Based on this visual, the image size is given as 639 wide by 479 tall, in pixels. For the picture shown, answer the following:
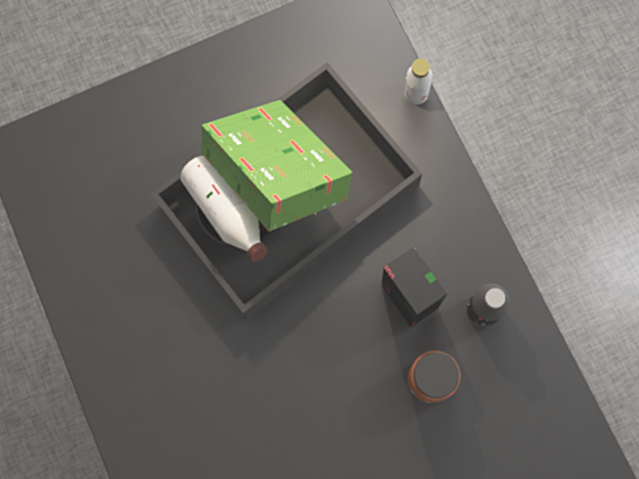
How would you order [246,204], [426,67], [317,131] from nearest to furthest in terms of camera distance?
[246,204] < [426,67] < [317,131]

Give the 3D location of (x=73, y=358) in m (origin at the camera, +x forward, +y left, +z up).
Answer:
(1.494, 0.419, -0.204)

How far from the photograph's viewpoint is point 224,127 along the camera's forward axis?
1402mm

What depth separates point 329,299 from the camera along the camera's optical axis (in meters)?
1.496

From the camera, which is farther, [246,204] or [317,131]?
[317,131]

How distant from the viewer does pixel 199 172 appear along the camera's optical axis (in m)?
1.427

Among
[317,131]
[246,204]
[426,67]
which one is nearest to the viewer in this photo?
[246,204]

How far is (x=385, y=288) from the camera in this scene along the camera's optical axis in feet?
4.817

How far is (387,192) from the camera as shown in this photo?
153.0 centimetres

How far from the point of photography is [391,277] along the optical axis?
1332 mm

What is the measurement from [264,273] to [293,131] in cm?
25.7

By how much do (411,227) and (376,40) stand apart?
36.0 centimetres

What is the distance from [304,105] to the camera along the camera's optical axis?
61.88 inches

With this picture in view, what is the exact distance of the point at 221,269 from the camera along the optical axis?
59.57 inches

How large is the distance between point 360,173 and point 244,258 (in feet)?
0.833

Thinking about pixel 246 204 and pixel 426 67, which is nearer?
pixel 246 204

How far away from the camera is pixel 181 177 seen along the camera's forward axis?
4.771 feet

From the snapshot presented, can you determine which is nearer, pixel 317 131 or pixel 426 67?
pixel 426 67

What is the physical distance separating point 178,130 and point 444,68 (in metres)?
0.958

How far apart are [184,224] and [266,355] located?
10.76 inches

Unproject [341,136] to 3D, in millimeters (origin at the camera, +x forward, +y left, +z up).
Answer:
(1556, -40, 185)

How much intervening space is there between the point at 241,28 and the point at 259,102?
5.94 inches

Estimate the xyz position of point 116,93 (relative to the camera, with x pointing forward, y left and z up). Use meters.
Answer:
(1.596, 0.370, 0.267)
